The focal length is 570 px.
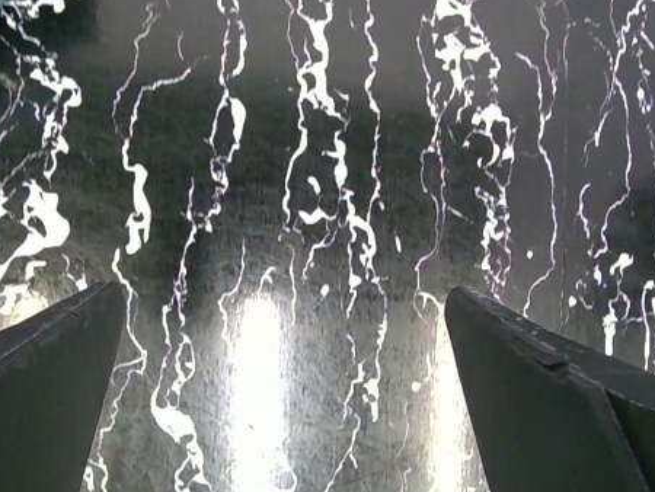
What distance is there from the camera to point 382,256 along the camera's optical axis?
38.0 centimetres

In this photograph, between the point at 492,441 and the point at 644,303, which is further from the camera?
the point at 644,303

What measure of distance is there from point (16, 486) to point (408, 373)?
0.312 metres

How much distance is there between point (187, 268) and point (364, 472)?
0.573 ft

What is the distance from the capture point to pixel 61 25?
0.322 meters

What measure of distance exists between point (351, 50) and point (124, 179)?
17.2cm

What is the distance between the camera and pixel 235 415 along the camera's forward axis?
0.347 metres

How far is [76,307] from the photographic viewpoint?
0.398 ft

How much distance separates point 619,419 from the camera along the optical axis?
0.256 feet

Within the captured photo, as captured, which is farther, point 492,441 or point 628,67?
point 628,67

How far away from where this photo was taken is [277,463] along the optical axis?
354mm

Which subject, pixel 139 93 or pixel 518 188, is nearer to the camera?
pixel 139 93

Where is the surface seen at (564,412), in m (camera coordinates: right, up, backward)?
(0.037, -0.026, -0.092)

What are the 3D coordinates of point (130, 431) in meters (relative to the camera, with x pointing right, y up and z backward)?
(-0.116, -0.109, -0.328)

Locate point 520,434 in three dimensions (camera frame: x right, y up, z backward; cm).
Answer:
(3.6, -3.5, -10.9)

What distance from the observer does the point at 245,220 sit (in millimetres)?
353

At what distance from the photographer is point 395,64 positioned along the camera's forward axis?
0.388 meters

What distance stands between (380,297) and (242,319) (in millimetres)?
93

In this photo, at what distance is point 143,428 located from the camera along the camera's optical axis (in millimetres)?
330

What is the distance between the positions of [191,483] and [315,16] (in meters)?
0.305

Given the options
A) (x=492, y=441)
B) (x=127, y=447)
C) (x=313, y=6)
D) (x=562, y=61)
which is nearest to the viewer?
(x=492, y=441)

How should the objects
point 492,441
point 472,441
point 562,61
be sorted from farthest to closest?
point 562,61, point 472,441, point 492,441

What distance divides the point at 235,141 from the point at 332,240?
89 millimetres
